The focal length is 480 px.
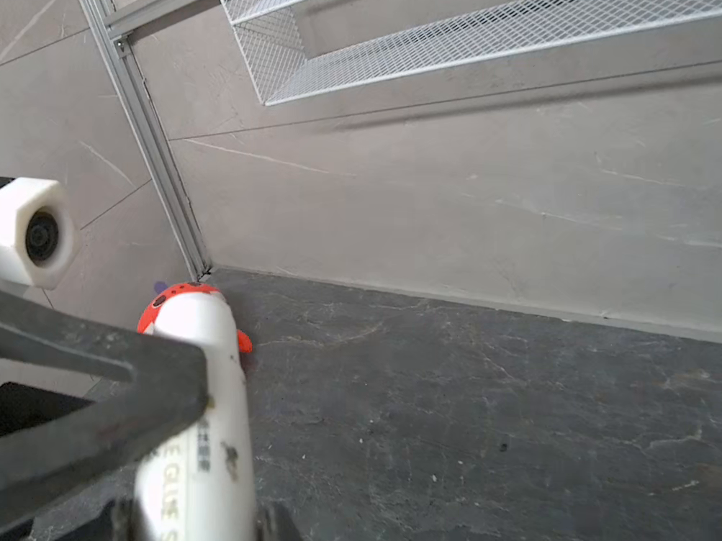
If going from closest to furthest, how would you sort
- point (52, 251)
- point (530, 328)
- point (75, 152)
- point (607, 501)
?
1. point (52, 251)
2. point (607, 501)
3. point (530, 328)
4. point (75, 152)

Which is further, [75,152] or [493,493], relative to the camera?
[75,152]

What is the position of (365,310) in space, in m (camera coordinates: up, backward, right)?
(-0.049, -0.669, -0.002)

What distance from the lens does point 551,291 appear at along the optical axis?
629 millimetres

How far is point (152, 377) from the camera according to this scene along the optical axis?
3.76 inches

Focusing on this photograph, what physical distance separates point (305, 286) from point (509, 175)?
1.003 feet

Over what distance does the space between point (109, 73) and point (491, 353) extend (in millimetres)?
666

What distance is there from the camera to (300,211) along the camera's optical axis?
0.730 metres

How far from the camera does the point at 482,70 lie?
529mm

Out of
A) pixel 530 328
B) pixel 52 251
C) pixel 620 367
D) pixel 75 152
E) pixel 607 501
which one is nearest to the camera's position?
pixel 52 251

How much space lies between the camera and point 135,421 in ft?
0.288

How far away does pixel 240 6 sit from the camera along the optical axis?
18.34 inches

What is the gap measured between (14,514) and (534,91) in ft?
1.760

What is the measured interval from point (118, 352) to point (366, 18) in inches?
20.64

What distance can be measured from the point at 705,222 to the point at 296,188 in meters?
0.419

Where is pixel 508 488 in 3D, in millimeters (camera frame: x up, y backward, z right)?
(-163, -453, 107)

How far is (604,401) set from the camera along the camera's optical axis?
20.15 inches

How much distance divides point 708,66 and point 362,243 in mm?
366

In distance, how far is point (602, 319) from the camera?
23.24 inches

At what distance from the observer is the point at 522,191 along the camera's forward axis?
57.9 cm

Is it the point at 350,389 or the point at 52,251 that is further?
the point at 350,389

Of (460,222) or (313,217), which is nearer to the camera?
(460,222)

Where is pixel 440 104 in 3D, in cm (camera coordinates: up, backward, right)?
(16.6, -56.4, 7.6)
